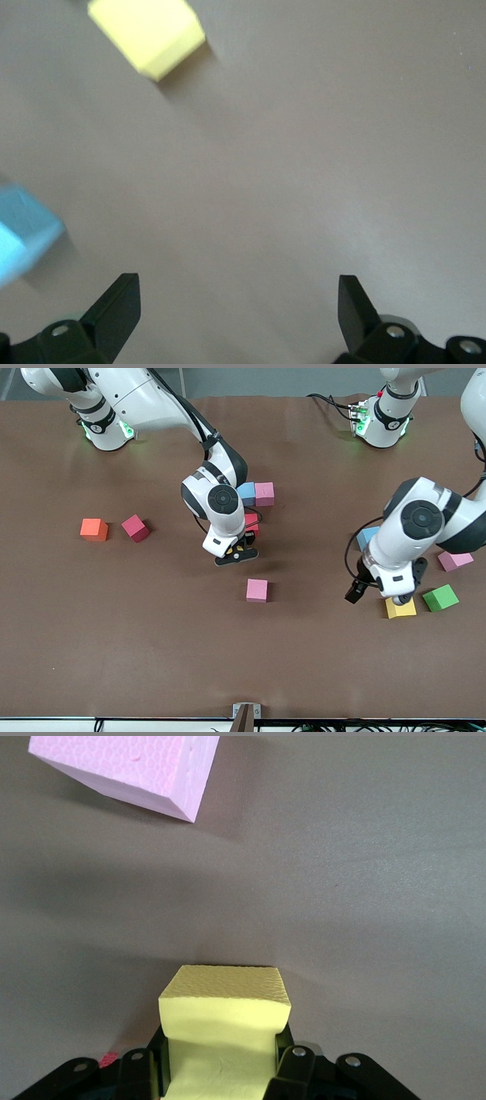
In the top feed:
Question: Is the light blue block @ (9, 236) to your left, gripper-wise?
Answer: yes

Question: How far should the end effector advance along its axis to be level with the light blue block @ (9, 236) (meters)?
Answer: 0.113

